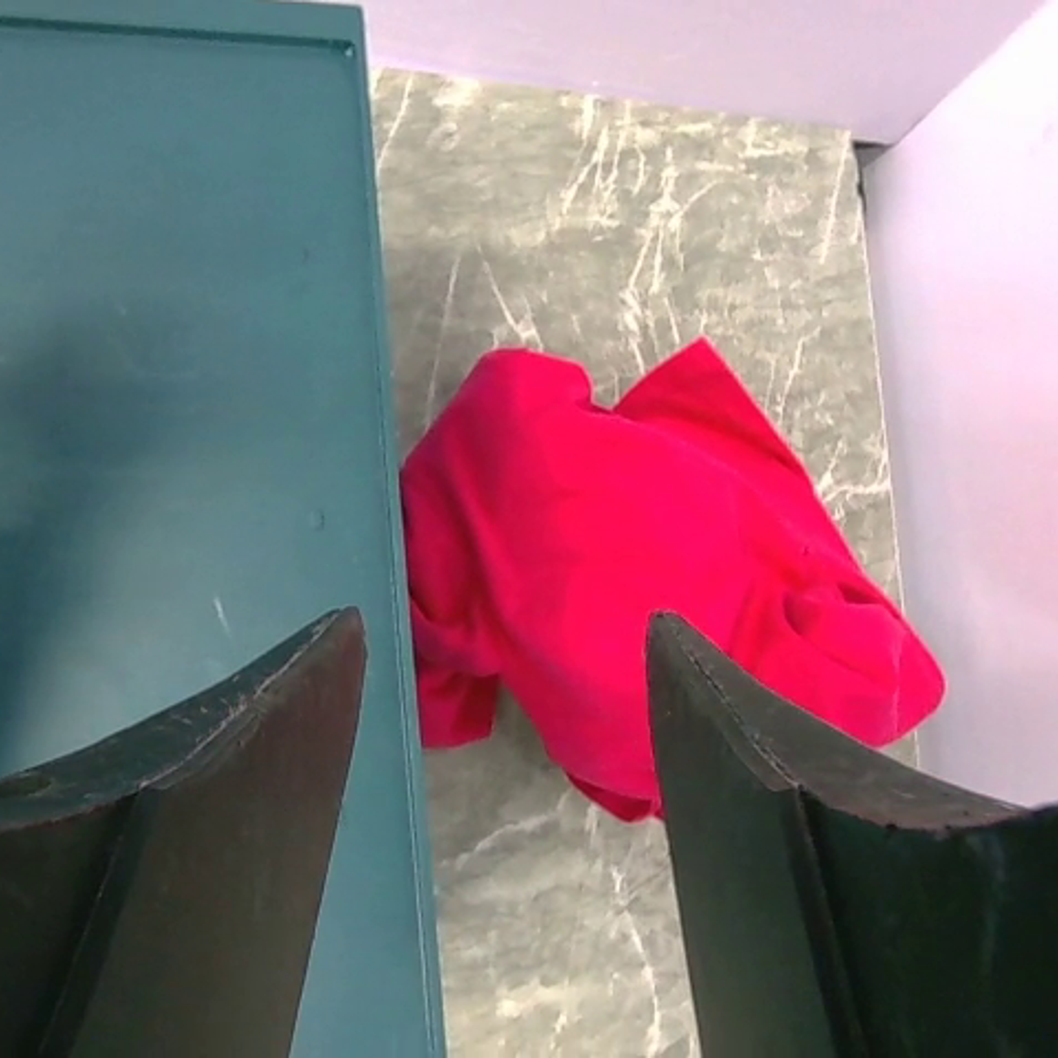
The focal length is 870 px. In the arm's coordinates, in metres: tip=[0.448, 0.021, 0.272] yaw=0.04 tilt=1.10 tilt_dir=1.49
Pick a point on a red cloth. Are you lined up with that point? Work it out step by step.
Red cloth: at (565, 519)
Going straight down, the gripper lands at: (437, 661)
Offset right in the image ≈ 0.062 m
Offset up in the image ≈ 0.065 m
Image right, in the arm's axes = (cos(yaw), sin(yaw)) = (cos(0.04), sin(0.04)) = (0.999, 0.040)
Image up, in the arm's axes = (-sin(yaw), cos(yaw)) = (-0.040, 0.999)
Move = offset right * image right + offset up * image up = 0.062 * (0.999, 0.040) + 0.065 * (-0.040, 0.999) = (0.059, 0.067) m
Goal = tip + move = (0.448, 0.021) + (0.059, 0.067) = (0.507, 0.088) m
Length of the move = sqrt(0.059^2 + 0.067^2) = 0.089 m
Lined up (within 0.02 m)? 0.089 >= 0.02, so no
